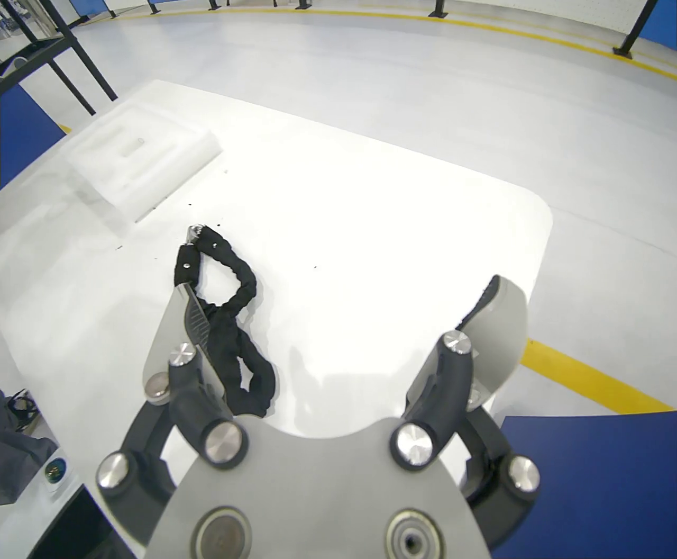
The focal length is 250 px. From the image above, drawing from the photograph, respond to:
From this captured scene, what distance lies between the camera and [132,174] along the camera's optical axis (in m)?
0.41

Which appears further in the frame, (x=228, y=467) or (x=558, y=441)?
(x=558, y=441)

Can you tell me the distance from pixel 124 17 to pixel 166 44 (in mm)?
1804

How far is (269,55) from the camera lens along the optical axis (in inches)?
76.34

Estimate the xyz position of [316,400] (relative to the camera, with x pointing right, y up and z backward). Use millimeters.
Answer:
(-17, -134, -253)

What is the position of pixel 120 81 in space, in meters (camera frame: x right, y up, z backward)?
(-1.901, 1.674, -2.103)

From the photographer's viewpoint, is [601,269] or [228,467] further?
[601,269]

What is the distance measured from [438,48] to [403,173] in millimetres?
1973

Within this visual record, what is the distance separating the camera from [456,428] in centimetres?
6.5

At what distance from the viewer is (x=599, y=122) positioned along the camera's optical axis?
1144mm

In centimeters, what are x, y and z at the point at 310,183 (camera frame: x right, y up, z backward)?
(-3.5, 13.2, -39.7)

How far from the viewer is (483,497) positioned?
6.0 cm

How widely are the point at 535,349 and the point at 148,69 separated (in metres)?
3.38

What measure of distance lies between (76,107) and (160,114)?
2.61 m

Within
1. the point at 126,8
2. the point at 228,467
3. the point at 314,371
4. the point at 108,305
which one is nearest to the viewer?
the point at 228,467

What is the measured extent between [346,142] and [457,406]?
1.465 feet

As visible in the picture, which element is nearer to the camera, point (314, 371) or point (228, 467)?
point (228, 467)

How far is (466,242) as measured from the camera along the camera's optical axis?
317 mm

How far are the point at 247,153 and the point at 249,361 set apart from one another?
36.7 centimetres

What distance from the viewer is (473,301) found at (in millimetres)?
281

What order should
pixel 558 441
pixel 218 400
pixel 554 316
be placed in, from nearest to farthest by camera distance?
pixel 218 400, pixel 558 441, pixel 554 316

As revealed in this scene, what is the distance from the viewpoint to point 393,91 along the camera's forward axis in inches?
57.96

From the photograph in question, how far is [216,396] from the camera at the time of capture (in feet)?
0.25
